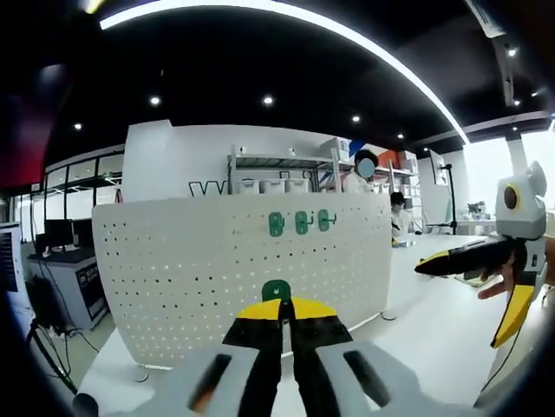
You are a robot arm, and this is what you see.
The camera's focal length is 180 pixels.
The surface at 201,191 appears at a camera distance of 247.7 centimeters.
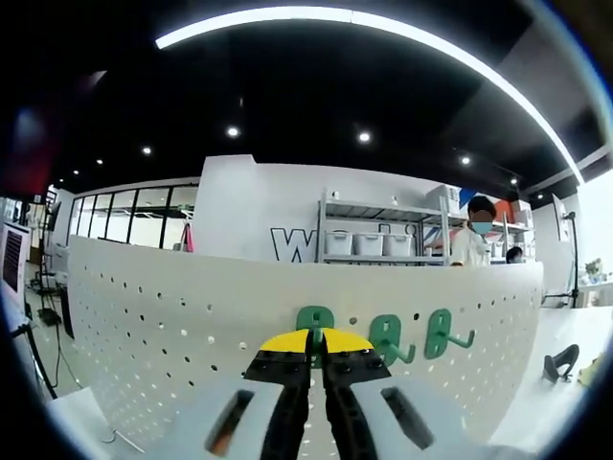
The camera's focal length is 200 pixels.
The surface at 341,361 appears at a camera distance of 6.9 centimeters.
